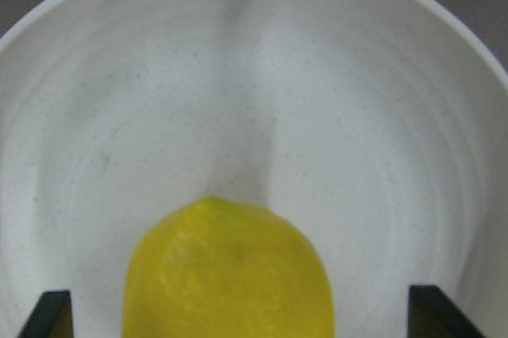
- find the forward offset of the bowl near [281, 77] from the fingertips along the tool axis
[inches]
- Around 1.2 in
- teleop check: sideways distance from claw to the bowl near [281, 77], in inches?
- 0.7 in right
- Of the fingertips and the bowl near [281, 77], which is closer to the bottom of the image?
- The fingertips
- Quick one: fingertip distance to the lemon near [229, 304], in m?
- Around 0.026 m
